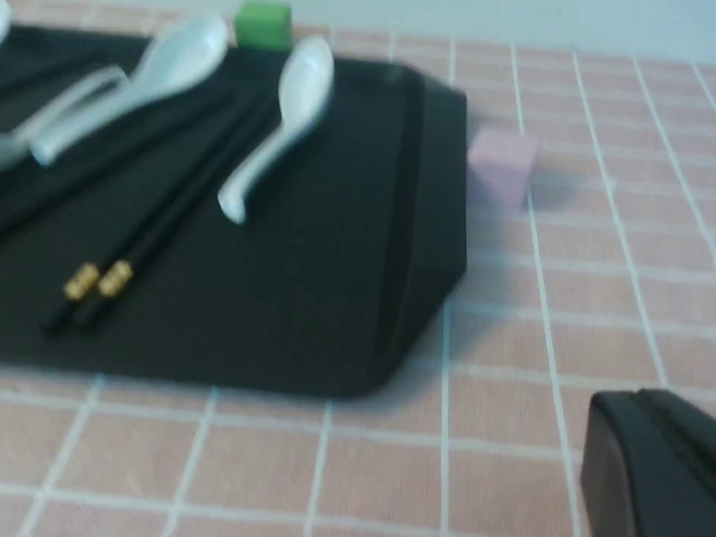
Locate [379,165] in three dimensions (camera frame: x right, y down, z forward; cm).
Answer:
(1.3, -6.2, 40.8)

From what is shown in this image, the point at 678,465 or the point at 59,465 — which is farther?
the point at 59,465

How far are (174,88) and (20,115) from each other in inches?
3.79

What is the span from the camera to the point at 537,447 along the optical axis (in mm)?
274

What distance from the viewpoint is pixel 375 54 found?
0.528 meters

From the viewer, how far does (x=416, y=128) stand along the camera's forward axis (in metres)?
0.408

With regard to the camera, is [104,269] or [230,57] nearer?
[104,269]

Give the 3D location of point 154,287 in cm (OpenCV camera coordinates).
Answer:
(-9.8, 0.9, 32.4)

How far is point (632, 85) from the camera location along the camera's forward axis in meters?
0.512

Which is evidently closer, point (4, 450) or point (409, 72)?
point (4, 450)

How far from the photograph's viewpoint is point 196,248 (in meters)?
0.346

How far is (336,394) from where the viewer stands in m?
0.278

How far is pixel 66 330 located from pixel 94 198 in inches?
3.80

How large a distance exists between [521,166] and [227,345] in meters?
0.184

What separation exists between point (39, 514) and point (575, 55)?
1.609ft

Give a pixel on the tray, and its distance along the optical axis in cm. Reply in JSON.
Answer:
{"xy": [321, 283], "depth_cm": 33.2}

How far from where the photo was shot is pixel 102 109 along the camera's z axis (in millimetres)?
413

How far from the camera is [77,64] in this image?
47.2cm
